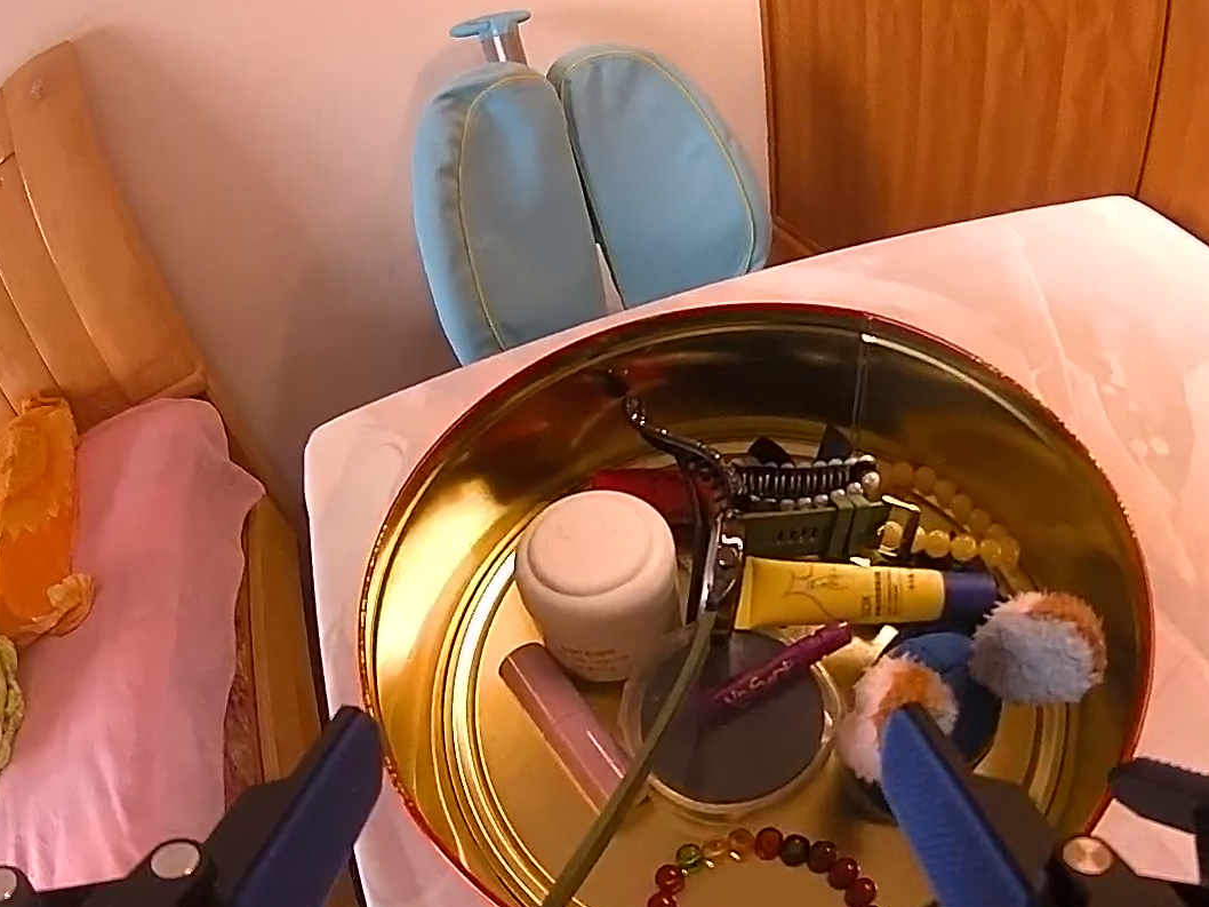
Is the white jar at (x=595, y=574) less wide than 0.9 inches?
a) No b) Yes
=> a
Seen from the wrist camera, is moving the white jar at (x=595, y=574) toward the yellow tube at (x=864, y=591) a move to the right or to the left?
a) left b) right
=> b
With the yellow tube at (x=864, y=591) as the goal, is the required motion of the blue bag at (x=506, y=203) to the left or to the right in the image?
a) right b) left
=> a
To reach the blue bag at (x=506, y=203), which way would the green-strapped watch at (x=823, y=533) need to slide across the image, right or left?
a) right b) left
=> b
